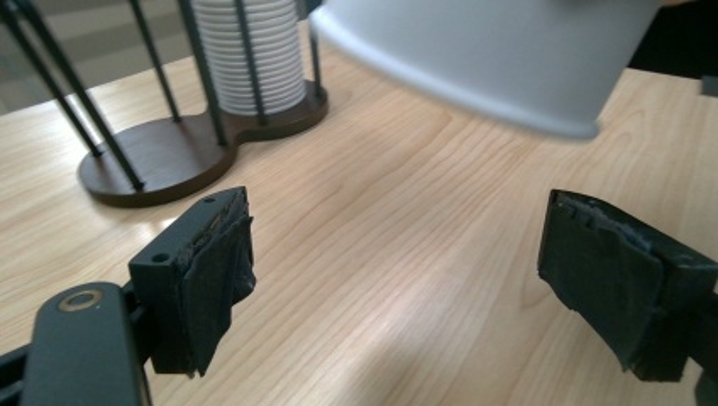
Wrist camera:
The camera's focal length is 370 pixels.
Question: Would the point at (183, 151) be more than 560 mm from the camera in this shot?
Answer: No.

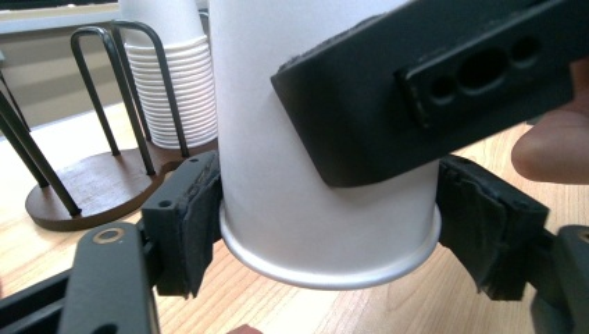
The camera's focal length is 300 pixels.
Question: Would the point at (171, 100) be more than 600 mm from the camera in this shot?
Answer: No.

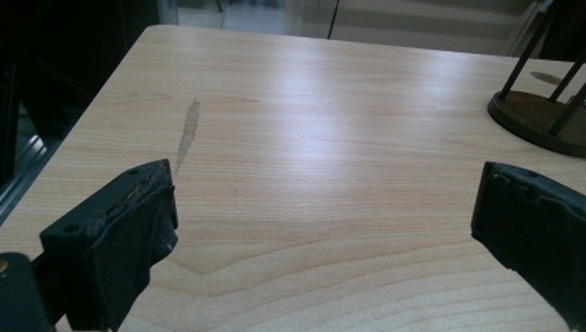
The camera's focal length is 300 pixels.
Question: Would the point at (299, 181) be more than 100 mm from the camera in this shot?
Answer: Yes.

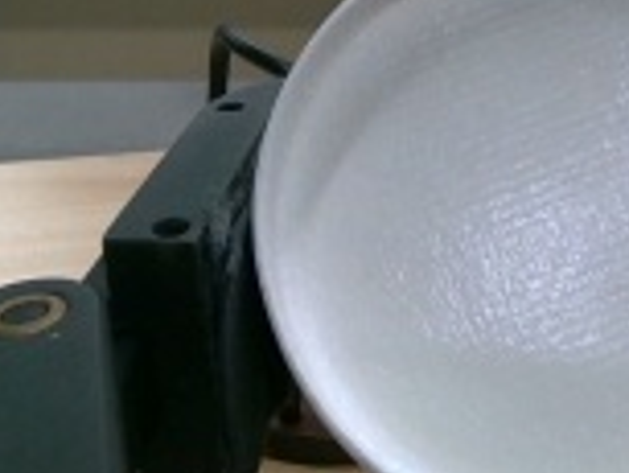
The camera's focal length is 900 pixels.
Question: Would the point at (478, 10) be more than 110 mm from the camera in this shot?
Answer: No.

